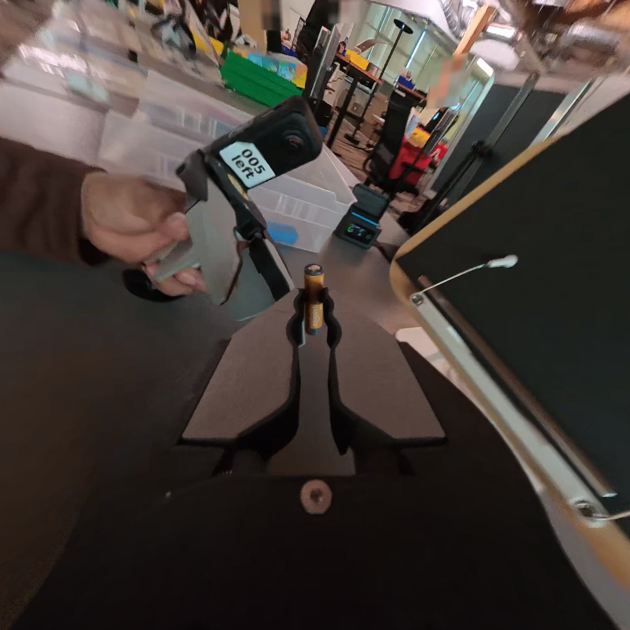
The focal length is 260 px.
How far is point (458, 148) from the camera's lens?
0.729m

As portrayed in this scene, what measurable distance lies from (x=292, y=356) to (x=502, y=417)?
208mm

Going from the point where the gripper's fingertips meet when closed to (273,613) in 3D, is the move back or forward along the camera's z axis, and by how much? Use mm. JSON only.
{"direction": "back", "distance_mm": 115}

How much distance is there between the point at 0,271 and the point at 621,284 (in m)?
0.491

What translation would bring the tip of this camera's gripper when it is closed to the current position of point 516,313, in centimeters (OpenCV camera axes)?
(18.2, 1.2, 8.6)

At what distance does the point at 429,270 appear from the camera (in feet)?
0.947

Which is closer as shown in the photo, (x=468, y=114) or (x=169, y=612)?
(x=169, y=612)

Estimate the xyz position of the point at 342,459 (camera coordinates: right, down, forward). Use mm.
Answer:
(23, 122, 223)

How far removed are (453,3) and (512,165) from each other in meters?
7.641

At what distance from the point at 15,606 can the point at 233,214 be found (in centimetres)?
22.0

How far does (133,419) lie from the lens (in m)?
0.179

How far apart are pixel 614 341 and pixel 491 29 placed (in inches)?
290.98

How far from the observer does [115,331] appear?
21.4cm

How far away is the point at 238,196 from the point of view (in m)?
0.206

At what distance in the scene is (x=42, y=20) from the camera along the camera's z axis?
9.063 feet

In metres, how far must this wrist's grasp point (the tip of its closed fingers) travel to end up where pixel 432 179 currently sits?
0.837

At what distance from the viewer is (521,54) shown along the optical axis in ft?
15.571

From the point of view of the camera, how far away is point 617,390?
7.71 inches

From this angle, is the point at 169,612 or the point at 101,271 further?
the point at 101,271

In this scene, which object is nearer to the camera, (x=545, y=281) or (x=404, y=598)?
(x=404, y=598)

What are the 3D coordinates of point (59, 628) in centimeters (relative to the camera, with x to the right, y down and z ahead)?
(-3.5, 4.3, 3.6)

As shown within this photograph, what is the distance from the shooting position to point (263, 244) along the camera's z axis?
0.216 metres

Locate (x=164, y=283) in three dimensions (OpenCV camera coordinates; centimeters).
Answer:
(-12.0, -2.6, 21.1)

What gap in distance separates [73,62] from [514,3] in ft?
22.486

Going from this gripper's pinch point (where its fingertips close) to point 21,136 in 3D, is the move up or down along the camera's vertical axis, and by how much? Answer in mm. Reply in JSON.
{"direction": "up", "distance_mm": 202}

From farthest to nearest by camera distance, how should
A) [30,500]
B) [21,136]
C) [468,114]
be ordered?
1. [468,114]
2. [21,136]
3. [30,500]

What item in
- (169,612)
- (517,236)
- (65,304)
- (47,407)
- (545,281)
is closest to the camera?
(169,612)
